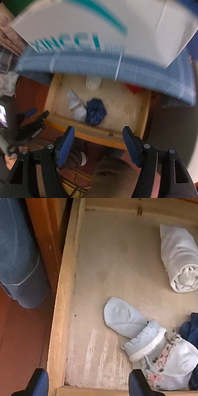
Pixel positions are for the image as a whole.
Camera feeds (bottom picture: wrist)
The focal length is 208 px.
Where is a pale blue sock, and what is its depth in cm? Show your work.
Position in the image: (125, 317)
Edges: (114, 330), (132, 305)
Apparent span = sqrt((132 - 114)**2 + (330 - 305)**2) = 31 px
Real span ~ 3.9 cm
Distance = focal length * real span / apparent span = 208 * 3.9 / 31 = 26.2 cm
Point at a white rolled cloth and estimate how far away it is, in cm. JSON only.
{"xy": [183, 258], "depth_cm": 22.9}
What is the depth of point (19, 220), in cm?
17.7
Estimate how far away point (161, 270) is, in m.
0.273
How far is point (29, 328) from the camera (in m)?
0.503
